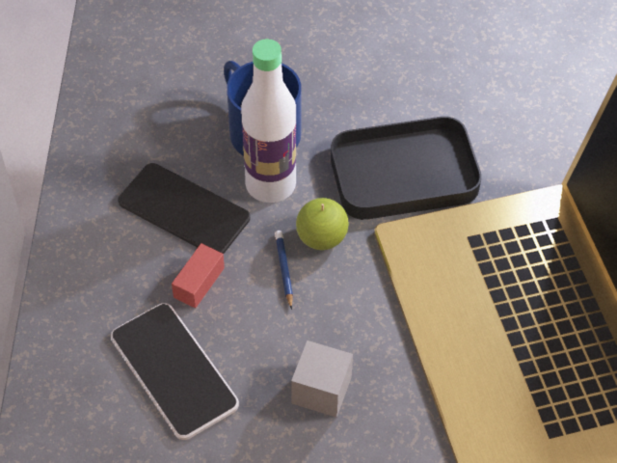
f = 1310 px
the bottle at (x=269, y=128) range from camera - 1.43 m.
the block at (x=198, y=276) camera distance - 1.45 m.
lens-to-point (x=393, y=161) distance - 1.58 m.
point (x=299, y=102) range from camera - 1.54 m.
